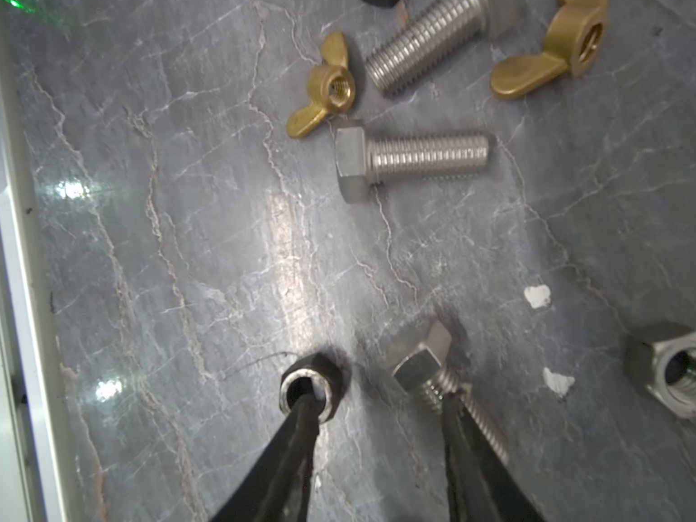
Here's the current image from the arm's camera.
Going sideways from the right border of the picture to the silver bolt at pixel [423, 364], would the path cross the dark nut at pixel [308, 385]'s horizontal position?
No
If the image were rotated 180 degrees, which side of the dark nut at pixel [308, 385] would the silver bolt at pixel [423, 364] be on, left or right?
Left
